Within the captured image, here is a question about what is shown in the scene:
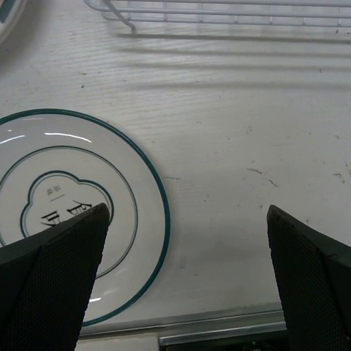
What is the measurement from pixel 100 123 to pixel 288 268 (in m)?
0.215

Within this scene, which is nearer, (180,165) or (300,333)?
(300,333)

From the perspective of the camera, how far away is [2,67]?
268 millimetres

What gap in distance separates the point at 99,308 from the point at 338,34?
0.355 m

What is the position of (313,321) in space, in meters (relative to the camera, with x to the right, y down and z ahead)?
(0.043, 0.046, 0.085)

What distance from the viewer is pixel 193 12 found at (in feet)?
0.851

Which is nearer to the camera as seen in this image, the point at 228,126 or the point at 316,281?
the point at 316,281

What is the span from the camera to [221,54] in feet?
0.862

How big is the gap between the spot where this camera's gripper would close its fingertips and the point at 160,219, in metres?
0.135

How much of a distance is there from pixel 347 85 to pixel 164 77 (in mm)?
175

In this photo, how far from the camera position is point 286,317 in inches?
4.40

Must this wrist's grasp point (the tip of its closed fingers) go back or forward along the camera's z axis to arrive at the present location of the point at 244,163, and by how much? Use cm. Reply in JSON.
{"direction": "forward", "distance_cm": 12.4}

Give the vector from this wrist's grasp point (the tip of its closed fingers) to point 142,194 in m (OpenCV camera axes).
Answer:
(-0.038, -0.001, 0.129)

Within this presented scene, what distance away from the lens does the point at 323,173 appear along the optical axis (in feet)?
0.896

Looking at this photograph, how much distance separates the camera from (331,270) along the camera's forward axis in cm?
7.3

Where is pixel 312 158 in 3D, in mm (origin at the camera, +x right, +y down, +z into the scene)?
(135, -17, 272)

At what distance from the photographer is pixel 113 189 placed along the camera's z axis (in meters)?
0.279

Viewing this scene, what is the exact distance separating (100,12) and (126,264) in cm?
23.5

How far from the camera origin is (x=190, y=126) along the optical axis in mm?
271

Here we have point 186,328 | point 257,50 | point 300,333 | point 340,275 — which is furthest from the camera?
point 186,328

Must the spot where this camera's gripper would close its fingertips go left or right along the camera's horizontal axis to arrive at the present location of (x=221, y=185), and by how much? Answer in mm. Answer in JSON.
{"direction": "right", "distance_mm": 39}

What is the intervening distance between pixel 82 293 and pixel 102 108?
19.0 centimetres

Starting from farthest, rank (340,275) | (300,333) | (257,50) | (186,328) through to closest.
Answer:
(186,328) > (257,50) > (300,333) > (340,275)

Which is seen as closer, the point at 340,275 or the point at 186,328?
the point at 340,275

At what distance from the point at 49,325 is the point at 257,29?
27.3 centimetres

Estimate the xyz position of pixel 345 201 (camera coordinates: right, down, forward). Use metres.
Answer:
(0.173, 0.026, 0.276)

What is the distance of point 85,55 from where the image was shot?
0.266 metres
